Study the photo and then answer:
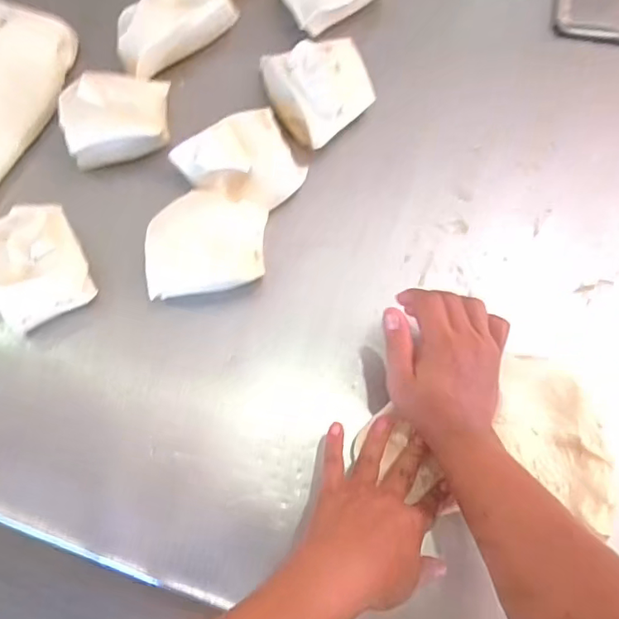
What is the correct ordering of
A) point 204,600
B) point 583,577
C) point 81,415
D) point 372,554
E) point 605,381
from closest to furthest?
point 583,577, point 372,554, point 204,600, point 81,415, point 605,381

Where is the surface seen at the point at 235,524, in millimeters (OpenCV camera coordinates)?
(-63, 183, 436)

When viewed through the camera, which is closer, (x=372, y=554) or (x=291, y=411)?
(x=372, y=554)

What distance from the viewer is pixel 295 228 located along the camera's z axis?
54.2 centimetres

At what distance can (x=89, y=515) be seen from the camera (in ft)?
1.420

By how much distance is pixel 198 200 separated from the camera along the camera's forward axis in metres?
0.493

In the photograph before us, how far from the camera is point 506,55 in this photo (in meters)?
0.654

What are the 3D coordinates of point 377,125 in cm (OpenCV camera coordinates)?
(6.9, -19.0, 58.3)

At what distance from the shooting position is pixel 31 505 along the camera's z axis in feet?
1.412

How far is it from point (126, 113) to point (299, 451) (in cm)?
37.4

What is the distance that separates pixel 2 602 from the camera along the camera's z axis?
3.877ft

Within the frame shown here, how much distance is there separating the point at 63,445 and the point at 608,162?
619 mm

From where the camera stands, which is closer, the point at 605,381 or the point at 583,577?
the point at 583,577

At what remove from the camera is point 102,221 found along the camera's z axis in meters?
0.559

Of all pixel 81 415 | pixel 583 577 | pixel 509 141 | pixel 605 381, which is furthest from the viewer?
pixel 509 141

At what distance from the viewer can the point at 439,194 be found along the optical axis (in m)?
0.572

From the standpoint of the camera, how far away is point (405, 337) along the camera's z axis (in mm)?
433

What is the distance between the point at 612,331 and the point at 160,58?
54.3cm

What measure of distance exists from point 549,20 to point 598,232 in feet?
0.904

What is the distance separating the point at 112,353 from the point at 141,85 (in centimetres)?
28.6

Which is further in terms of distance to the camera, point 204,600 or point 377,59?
point 377,59

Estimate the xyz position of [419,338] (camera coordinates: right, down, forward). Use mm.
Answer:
(89, 25, 441)

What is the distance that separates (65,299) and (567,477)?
46.8 centimetres
